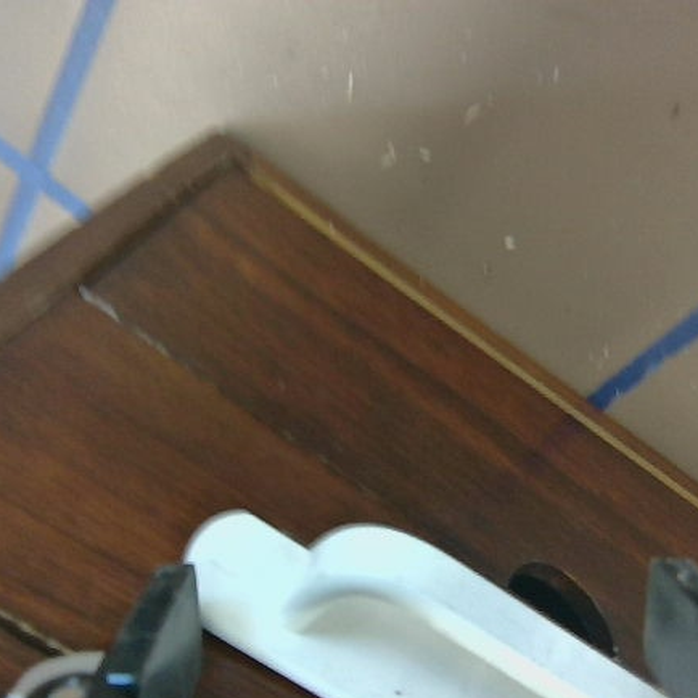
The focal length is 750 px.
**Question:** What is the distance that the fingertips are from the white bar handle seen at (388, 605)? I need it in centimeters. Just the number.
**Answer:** 1.3

